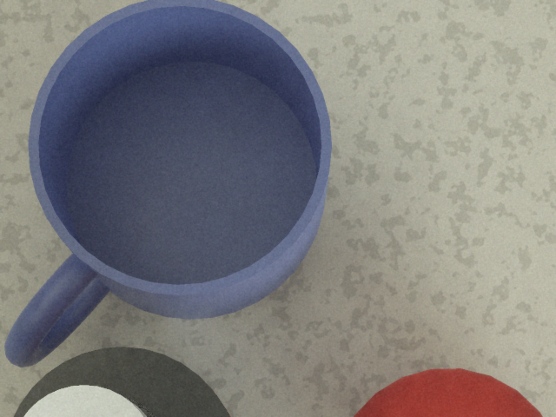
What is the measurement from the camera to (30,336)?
1.856ft

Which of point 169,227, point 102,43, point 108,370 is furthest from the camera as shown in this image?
point 169,227

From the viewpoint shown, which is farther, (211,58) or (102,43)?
(211,58)

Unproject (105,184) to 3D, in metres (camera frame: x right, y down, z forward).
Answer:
(-0.057, -0.008, 0.633)

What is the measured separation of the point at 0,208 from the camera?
63.6cm

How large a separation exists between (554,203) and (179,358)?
0.134 meters

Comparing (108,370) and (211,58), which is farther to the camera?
(211,58)

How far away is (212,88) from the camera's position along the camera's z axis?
0.637 metres

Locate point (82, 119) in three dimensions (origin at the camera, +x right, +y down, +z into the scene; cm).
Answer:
(-6.4, -2.9, 63.0)

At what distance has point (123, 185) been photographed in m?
0.633

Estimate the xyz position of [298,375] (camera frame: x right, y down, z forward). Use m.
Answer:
(0.007, 0.054, 0.627)

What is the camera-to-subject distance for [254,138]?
635 mm

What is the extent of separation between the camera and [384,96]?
641 mm

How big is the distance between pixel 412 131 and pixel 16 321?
0.153 m

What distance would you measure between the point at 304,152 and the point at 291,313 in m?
0.053

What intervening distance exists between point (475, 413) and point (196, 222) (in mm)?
120

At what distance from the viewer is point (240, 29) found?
0.578 meters

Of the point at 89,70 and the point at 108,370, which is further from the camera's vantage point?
the point at 89,70

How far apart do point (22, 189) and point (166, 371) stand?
0.174 m

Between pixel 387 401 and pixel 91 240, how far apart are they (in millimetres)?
118

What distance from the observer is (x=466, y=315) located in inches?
24.81

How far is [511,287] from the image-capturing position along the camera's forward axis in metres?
0.632

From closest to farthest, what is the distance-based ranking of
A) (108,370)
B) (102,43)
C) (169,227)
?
(108,370), (102,43), (169,227)
